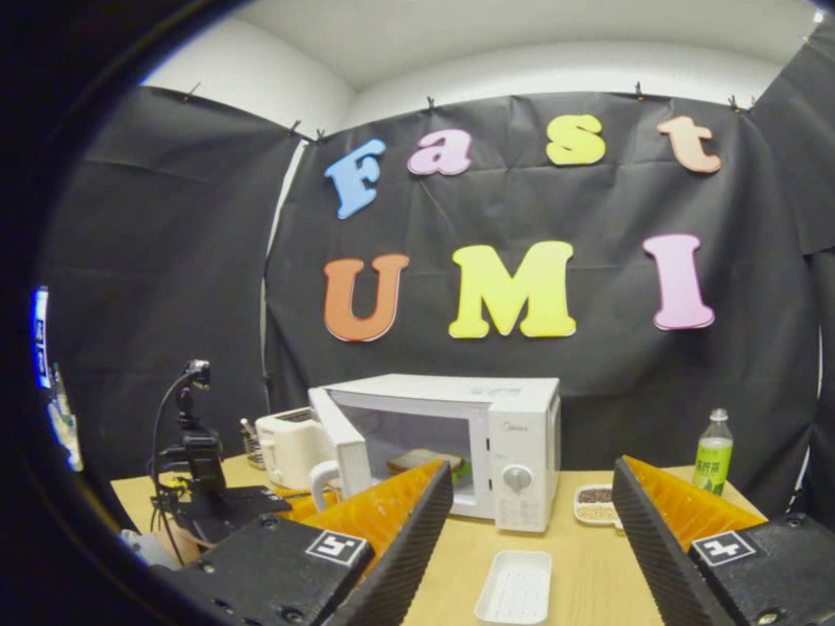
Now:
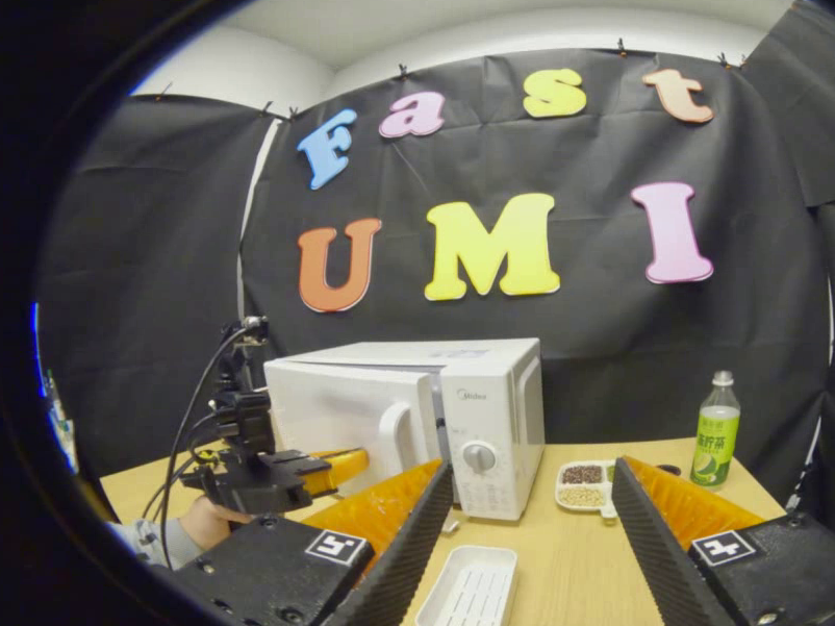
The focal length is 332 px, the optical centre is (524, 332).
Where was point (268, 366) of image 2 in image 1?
[313, 392]
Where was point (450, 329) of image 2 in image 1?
[473, 365]
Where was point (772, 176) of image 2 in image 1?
[771, 226]
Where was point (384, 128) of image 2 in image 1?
[413, 164]
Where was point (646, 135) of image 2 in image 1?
[658, 186]
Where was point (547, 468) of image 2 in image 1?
[564, 490]
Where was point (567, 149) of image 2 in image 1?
[586, 198]
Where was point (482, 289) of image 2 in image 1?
[504, 329]
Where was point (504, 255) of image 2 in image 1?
[525, 299]
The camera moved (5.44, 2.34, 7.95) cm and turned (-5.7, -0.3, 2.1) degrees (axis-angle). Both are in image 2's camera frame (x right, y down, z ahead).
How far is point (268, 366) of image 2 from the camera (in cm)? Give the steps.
Same point in image 1: (313, 392)
Lens distortion: too large to triangulate
Estimated depth ≈ 42.4 cm
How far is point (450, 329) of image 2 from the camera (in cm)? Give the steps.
Same point in image 1: (473, 365)
Lens distortion: small
With the camera's turn undone = (473, 365) rotated by (5.7, 0.3, -2.1) degrees = (476, 334)
Disparity in x = 476 - 450 = 26 px
Pixels from centre = 476 - 524 = -48 px
Depth = (focal length * move right - pixels from centre * move ahead) / disparity = (332 * 5.44 - (-48) * 7.95) / 26 = (1806.08 - (-381.6)) / 26 = 2187.68 / 26 = 84.1 cm
